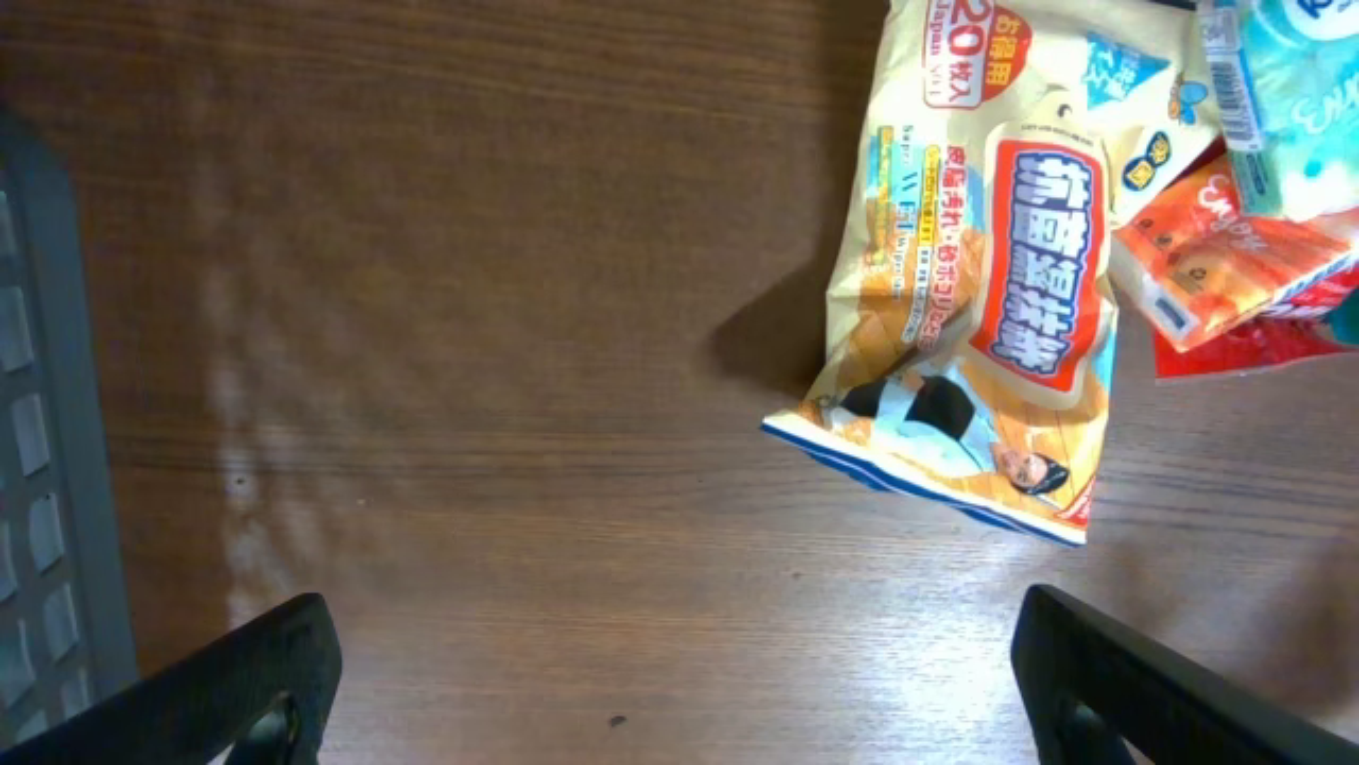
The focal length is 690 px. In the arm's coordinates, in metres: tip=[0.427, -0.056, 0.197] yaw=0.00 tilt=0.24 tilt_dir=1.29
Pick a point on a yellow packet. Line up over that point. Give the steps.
Yellow packet: pixel (1035, 126)
Going straight down, the gripper lands at: (646, 354)
Gap right in the picture ~ 0.125 m
Gap up in the picture ~ 0.088 m
Picture right, in the arm's axes = (cos(yaw), sin(yaw)) = (cos(0.00), sin(0.00)) = (1.000, 0.000)
Picture up, in the arm's axes = (-sin(yaw), cos(yaw)) = (0.000, 1.000)
Move = gap right * picture right + gap up * picture up = 0.125 * (1.000, 0.000) + 0.088 * (0.000, 1.000) = (0.125, 0.088) m
Target = tip + move = (0.427, -0.056) + (0.125, 0.088) = (0.552, 0.032) m
Length of the move = sqrt(0.125**2 + 0.088**2) = 0.153 m
Lined up before the move (within 0.02 m)? 0.153 >= 0.02, so no
